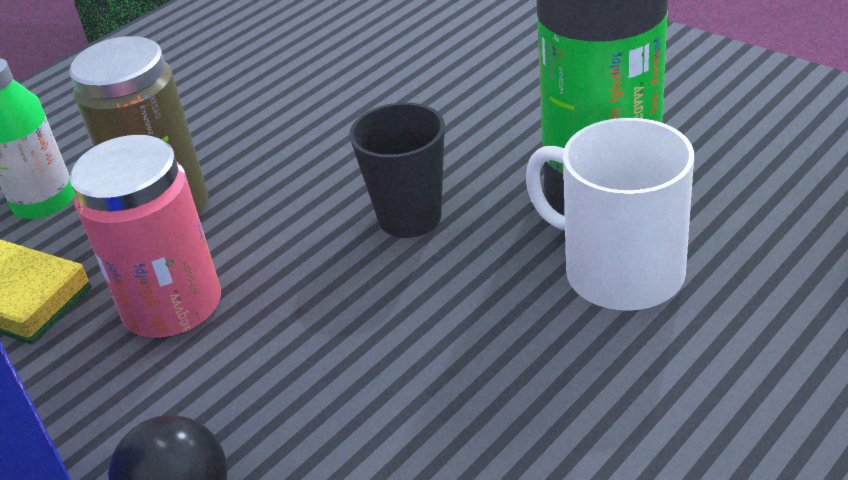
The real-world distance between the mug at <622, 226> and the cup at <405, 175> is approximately 16.6 cm.
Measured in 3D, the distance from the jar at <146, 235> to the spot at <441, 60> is 40.5 cm.
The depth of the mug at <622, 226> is 67.0 cm.
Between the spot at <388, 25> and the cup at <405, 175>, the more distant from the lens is the spot at <388, 25>.
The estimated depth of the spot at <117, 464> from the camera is 58.6 cm.
